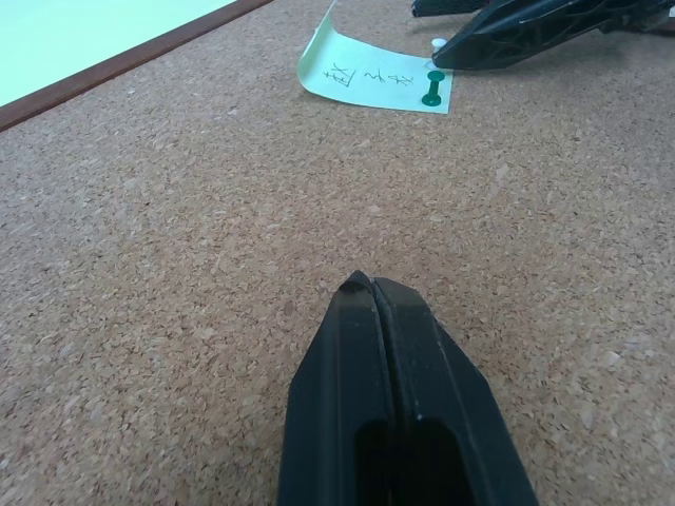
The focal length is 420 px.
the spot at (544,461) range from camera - 81 mm
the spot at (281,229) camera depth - 127 mm
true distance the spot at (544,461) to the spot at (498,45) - 161 mm
